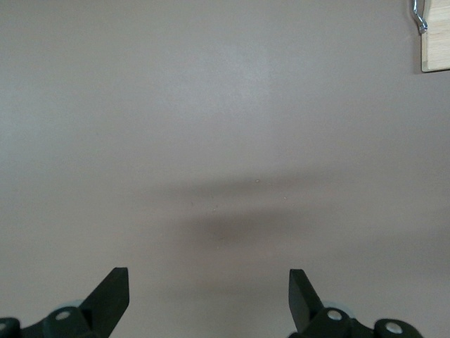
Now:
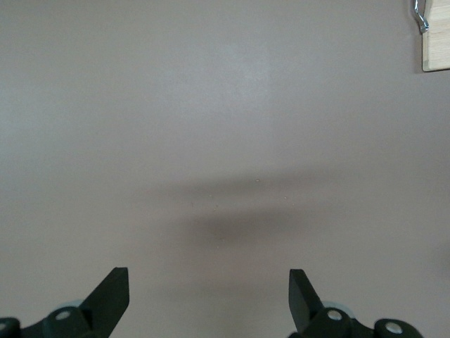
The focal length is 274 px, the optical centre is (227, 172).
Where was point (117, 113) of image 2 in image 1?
[117, 113]
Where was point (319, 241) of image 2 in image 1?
[319, 241]
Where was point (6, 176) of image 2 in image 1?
[7, 176]
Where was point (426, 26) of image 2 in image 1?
[425, 27]
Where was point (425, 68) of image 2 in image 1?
[424, 69]
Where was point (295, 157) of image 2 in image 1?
[295, 157]
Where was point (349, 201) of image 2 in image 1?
[348, 201]
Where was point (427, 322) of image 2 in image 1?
[427, 322]
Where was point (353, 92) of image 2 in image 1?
[352, 93]
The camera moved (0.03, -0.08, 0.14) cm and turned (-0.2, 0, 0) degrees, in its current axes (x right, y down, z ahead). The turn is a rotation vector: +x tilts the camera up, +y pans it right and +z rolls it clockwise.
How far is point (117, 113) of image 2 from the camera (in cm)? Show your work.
Same point in image 1: (117, 113)
Lens distortion: small
Without the rotation = (117, 113) rotated by (0.2, 0, 0) degrees = (117, 112)
Parallax in y = 112 - 113 = -1 px, too small to triangulate
Depth by eye: about 48.4 cm
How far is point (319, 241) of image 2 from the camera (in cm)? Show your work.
Same point in image 1: (319, 241)
Lens distortion: small
Without the rotation = (319, 241) rotated by (0.2, 0, 0) degrees = (319, 240)
Parallax in y = 240 - 241 = -1 px, too small to triangulate
Depth by eye: about 50.6 cm
